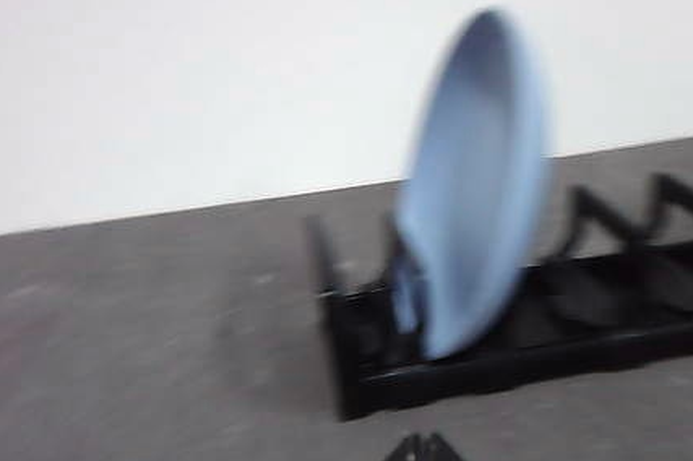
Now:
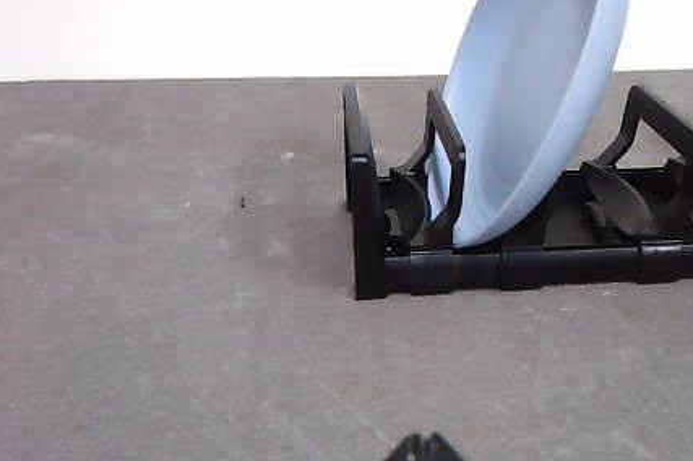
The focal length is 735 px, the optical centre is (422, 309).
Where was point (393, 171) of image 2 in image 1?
[361, 289]
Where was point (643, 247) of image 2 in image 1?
[607, 337]
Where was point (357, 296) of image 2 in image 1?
[343, 417]
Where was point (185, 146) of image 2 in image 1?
[165, 282]
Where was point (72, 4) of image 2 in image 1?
[46, 157]
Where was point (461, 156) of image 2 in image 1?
[425, 276]
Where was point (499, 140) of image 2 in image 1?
[460, 251]
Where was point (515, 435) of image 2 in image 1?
out of view
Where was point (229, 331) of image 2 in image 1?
out of view
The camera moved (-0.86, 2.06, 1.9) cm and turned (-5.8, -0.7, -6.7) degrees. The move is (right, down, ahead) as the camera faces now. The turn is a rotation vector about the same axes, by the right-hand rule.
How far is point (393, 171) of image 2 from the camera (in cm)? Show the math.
Match in image 1: (361, 289)
Lens distortion: small
Corrected for the turn = (361, 289) rotated by (5.8, 0.7, 6.7) degrees = (377, 208)
Parallax in y = 208 − 171 = 37 px
Pixels from centre = 208 − 309 = -101 px
Depth = (focal length × move down − pixels from centre × move ahead) / parallax = (735 × 2.06 − (-101) × 1.9) / 37 = (1514.1 − (-191.9)) / 37 = 1706 / 37 = 46.1 cm
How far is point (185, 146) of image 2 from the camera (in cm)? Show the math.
Match in image 1: (165, 282)
Lens distortion: small
Corrected for the turn = (165, 282) rotated by (5.8, 0.7, 6.7) degrees = (182, 178)
Parallax in y = 178 − 146 = 32 px
Pixels from centre = 178 − 309 = -131 px
Depth = (focal length × move down − pixels from centre × move ahead) / parallax = (735 × 2.06 − (-131) × 1.9) / 32 = (1514.1 − (-248.9)) / 32 = 1763 / 32 = 55.1 cm
